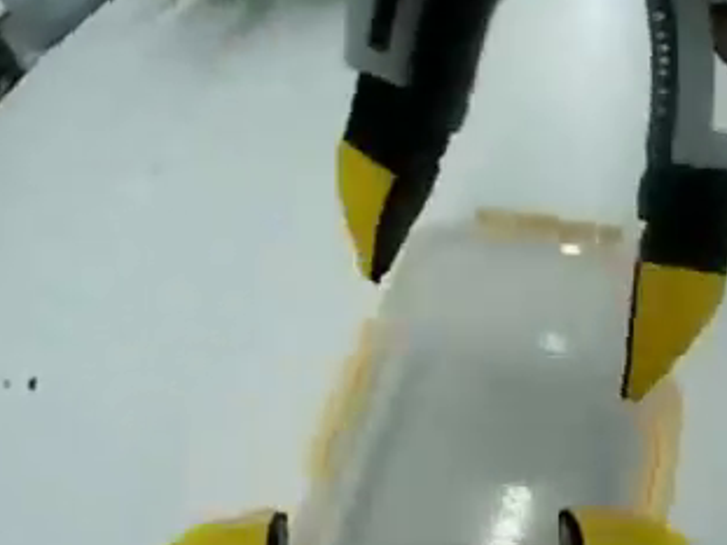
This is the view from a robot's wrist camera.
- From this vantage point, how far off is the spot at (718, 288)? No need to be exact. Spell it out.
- Three inches
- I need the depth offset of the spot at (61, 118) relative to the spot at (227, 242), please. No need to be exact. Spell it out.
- Eight inches
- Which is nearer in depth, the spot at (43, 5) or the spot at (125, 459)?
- The spot at (125, 459)
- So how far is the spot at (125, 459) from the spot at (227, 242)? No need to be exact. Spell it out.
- Six inches
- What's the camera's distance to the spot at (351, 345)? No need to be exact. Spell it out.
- Ten inches
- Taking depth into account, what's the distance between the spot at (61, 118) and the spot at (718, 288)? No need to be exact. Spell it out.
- Twenty-six inches
